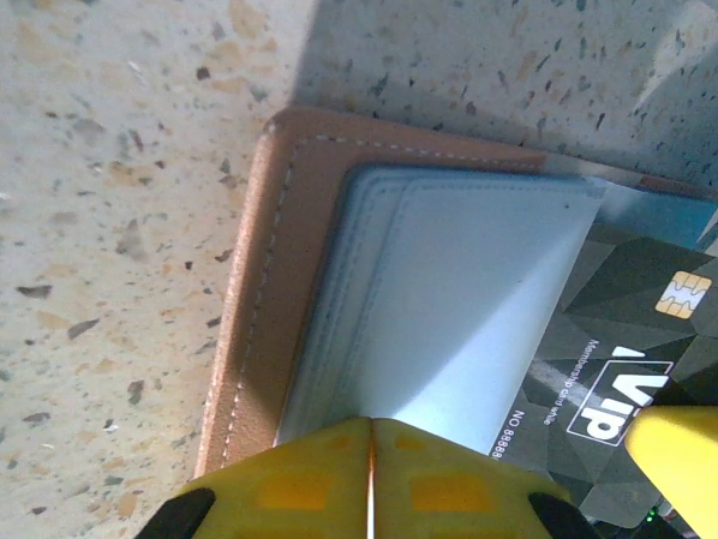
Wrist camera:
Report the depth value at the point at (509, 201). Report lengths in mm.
80
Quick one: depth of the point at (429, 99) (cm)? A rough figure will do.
7
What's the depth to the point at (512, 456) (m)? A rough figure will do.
0.13
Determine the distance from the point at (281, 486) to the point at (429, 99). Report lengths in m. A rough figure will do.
0.06
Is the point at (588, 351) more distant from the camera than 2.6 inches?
yes
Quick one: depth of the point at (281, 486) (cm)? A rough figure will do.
7
